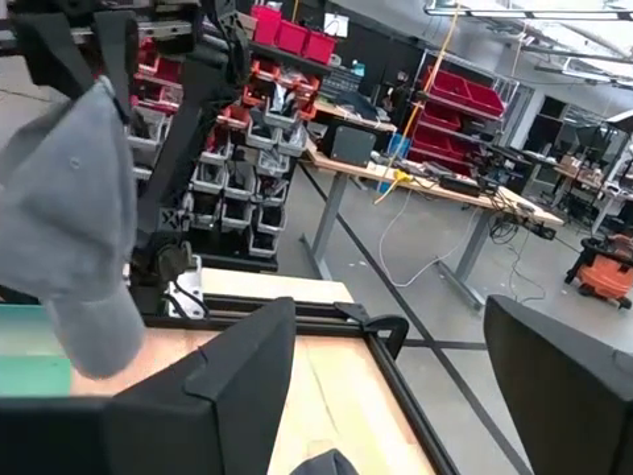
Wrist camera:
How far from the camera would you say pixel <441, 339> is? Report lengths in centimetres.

245.7 cm

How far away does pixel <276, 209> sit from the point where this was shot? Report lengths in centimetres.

237.0 cm

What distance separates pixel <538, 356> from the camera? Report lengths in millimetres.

77 mm

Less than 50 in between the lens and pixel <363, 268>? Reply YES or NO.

NO

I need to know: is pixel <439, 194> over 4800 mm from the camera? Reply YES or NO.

NO

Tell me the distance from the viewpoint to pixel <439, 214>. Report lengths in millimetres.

4728 mm

